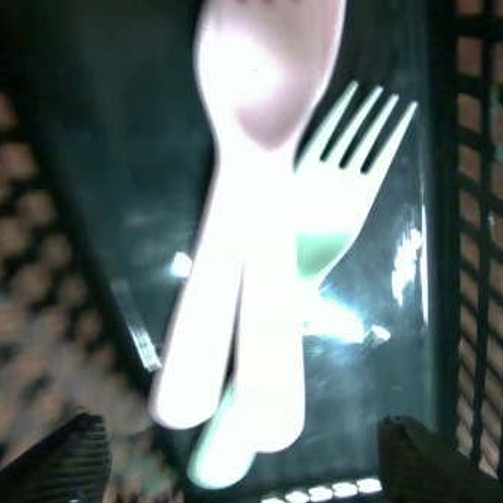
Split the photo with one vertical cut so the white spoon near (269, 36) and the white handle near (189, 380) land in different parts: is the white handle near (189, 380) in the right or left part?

left

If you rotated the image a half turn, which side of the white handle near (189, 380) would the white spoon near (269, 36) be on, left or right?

left

